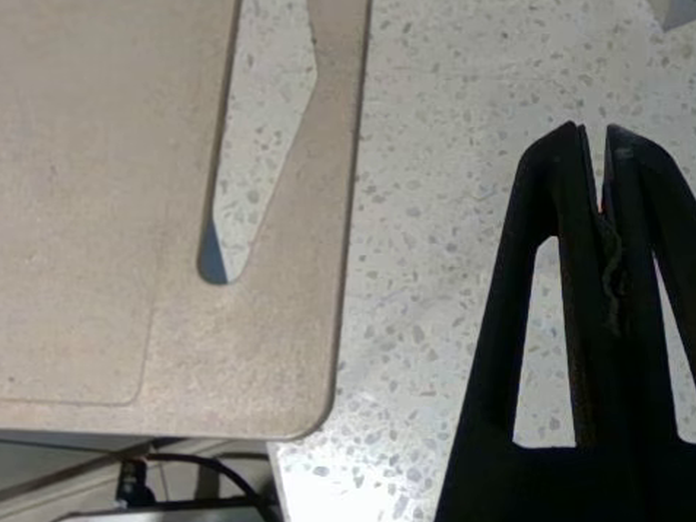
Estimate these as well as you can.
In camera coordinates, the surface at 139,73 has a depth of 360 mm.
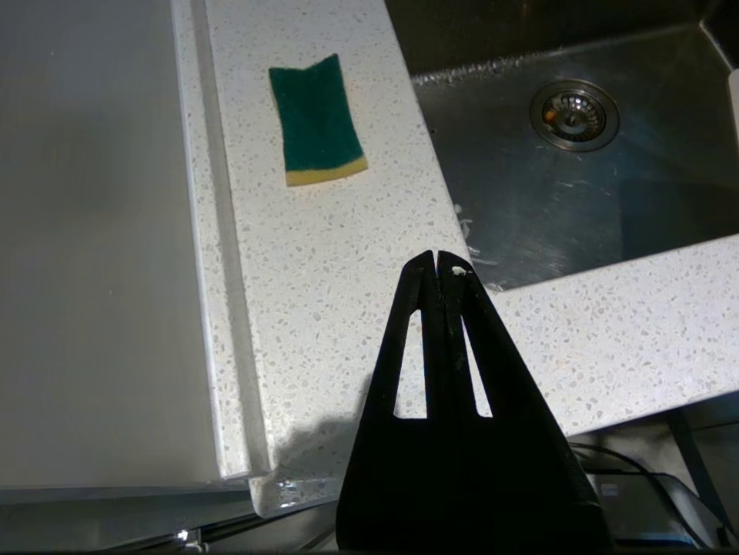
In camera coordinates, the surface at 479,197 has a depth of 589 mm.
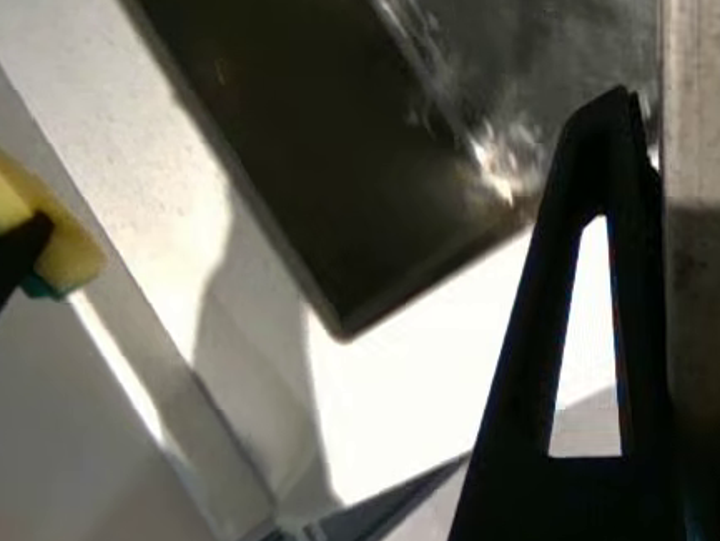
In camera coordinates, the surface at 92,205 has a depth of 885 mm.
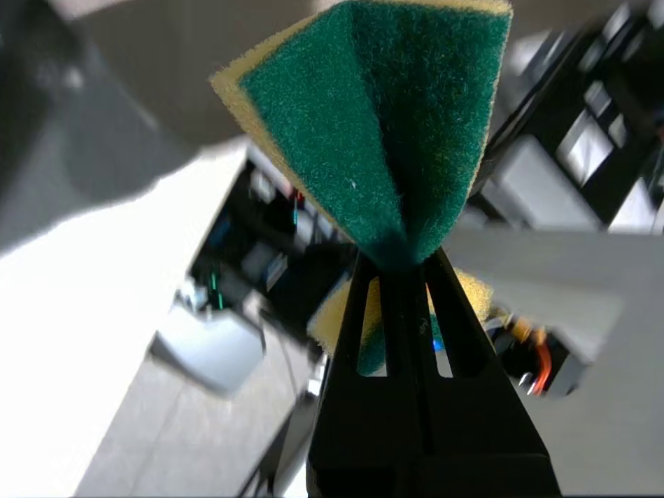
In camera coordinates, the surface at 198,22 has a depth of 257 mm.
